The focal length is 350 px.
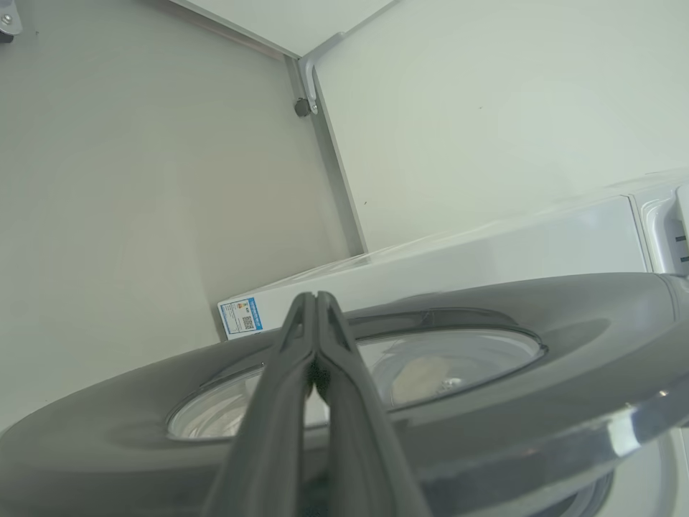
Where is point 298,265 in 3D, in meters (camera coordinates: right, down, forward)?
(-0.135, 0.021, 1.015)

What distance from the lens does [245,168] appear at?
956 millimetres

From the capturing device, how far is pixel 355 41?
3.586 ft

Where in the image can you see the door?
(501, 402)

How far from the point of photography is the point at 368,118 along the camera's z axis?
1123 mm

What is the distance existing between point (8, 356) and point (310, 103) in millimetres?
1108

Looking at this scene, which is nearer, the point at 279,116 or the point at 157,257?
the point at 157,257

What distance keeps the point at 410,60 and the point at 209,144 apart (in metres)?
0.640

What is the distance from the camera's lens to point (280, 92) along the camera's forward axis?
4.020 ft

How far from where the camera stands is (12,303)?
458 millimetres

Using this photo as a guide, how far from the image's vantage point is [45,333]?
48.2 cm

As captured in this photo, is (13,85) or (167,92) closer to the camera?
(13,85)

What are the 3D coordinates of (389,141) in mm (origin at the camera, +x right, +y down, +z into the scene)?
(141, -367, 1106)

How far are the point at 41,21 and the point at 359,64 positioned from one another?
830 mm

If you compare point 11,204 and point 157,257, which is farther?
point 157,257

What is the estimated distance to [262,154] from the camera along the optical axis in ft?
3.396

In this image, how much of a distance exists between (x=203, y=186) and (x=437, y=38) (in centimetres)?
77.5

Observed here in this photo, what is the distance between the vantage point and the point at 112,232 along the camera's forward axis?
606mm
